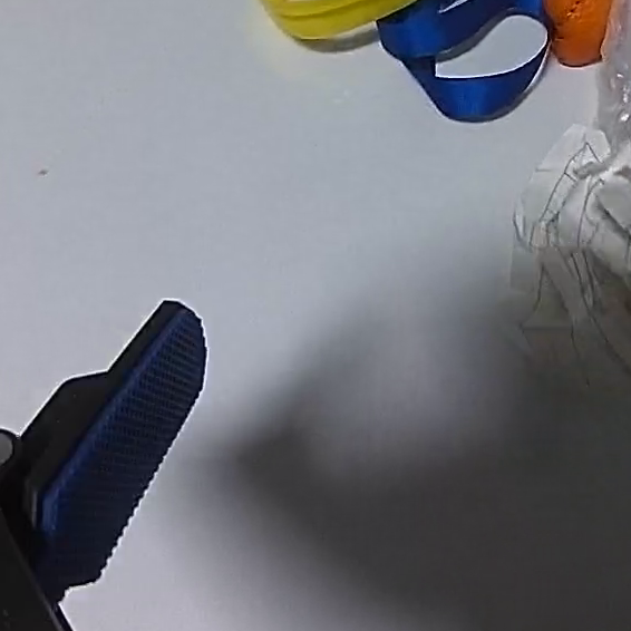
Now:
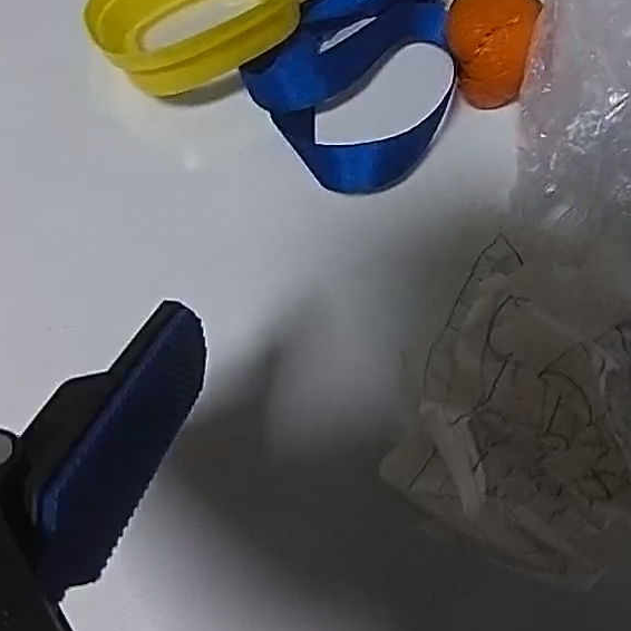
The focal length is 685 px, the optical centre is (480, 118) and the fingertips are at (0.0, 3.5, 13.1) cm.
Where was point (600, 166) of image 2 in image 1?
out of view
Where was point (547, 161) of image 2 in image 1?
[622, 95]
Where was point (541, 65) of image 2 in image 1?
[618, 25]
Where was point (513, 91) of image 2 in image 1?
[596, 49]
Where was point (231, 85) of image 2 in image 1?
[367, 36]
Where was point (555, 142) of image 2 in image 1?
[628, 81]
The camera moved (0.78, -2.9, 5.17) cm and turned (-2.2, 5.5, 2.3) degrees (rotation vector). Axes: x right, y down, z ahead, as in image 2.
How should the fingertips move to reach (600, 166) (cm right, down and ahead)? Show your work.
Same point in image 1: out of view, so can't triangulate
Estimated depth ≈ 17.3 cm
Right of the camera = (x − centre x) × depth / focal length = (600 − 480) × 17.3 / 685 = 3.0 cm
Down from the camera = (y − centre y) × depth / focal length = (166 − 118) × 17.3 / 685 = 1.2 cm
Offset = (right, down, depth) − fingertips = (3.0, 1.2, 17.3) − (0.0, 3.5, 13.1) = (3.0, -2.3, 4.2) cm
Between the fingers? no
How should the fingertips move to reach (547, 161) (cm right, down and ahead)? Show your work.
Same point in image 1: (622, 95)
Lens distortion: small
Corrected for the turn = (622, 95) rotated by (2.2, -5.5, -2.3) degrees = (553, 65)
Disparity in y = 65 − 161 = -96 px
Pixels from centre = 65 − 118 = -53 px
Depth = (focal length × move down − pixels from centre × move ahead) / disparity = (685 × (-2.9) − (-53) × 5.17) / (-96) = (-1986.5 − (-274.01)) / (-96) = -1712.49 / (-96) = 17.8 cm
Right of the camera = (x − centre x) × depth / focal length = (547 − 480) × 17.8 / 685 = 1.7 cm
Down from the camera = (y − centre y) × depth / focal length = (161 − 118) × 17.8 / 685 = 1.1 cm
Offset = (right, down, depth) − fingertips = (1.7, 1.1, 17.8) − (0.0, 3.5, 13.1) = (1.7, -2.4, 4.7) cm
Between the fingers? no
